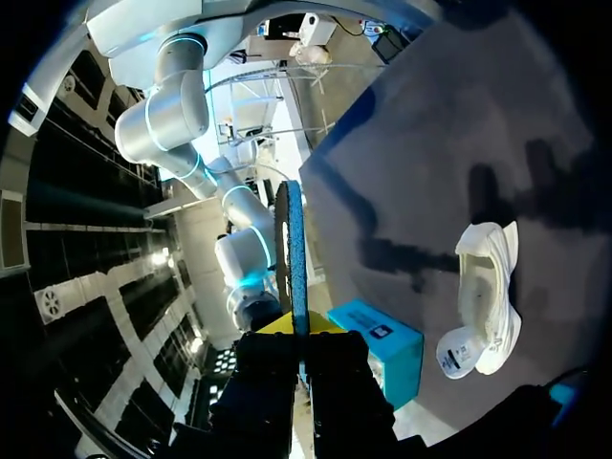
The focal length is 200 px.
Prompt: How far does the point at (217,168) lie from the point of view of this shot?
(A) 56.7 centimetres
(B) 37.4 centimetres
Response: (A)

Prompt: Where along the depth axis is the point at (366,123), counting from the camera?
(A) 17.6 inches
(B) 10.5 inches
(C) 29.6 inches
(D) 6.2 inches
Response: (A)

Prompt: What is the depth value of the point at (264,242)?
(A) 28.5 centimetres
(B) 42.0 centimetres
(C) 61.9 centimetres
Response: (B)

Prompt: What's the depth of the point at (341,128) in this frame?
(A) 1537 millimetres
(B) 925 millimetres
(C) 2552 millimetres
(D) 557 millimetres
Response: (D)

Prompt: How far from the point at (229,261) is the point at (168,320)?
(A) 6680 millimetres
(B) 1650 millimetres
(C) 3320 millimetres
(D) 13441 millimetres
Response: (A)

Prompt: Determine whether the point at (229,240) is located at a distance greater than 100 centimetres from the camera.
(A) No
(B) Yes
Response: (A)

